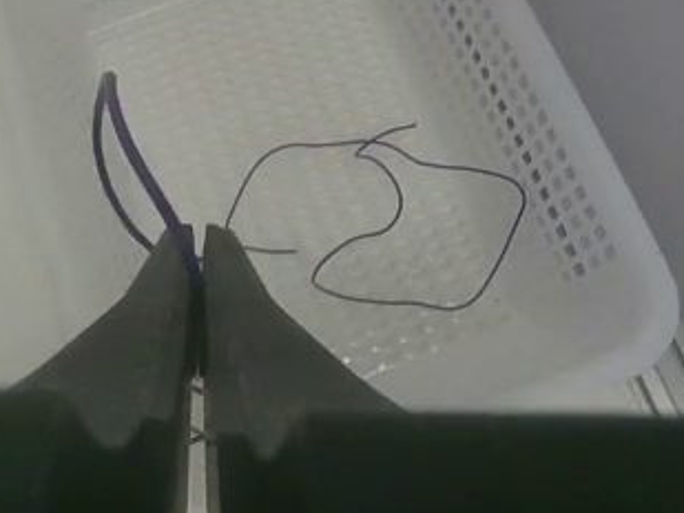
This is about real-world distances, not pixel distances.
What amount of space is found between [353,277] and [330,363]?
41.6 centimetres

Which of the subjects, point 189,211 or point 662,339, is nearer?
point 662,339

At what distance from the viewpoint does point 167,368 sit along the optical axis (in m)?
0.09

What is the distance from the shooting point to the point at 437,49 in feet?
1.70

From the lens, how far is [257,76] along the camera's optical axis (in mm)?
536

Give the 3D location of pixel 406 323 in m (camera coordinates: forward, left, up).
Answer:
(0.500, -0.035, -0.036)

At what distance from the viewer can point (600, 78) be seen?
541 millimetres

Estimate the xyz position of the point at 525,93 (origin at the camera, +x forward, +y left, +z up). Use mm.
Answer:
(453, -93, 84)

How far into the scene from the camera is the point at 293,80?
537mm

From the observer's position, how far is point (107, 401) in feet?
0.25

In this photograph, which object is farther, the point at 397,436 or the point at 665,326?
the point at 665,326

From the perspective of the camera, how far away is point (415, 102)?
53.6cm

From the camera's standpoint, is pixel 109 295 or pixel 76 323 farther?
pixel 109 295

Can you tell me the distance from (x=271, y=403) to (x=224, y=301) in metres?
0.03

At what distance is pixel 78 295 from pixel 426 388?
199 mm

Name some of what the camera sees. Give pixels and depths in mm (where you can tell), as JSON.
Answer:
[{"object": "white basket", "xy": [598, 268], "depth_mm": 441}, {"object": "bluish cable", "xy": [136, 153]}]

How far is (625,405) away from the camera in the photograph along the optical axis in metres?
0.53

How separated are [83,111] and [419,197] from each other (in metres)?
0.21
